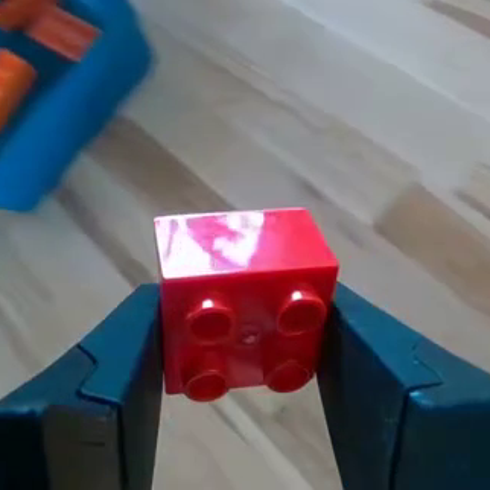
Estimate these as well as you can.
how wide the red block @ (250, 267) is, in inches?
approximately 1.2 in
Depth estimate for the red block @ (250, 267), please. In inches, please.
approximately 3.4 in
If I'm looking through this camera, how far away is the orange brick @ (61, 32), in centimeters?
approximately 39.9 cm
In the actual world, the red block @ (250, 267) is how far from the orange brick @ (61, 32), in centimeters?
approximately 36.8 cm
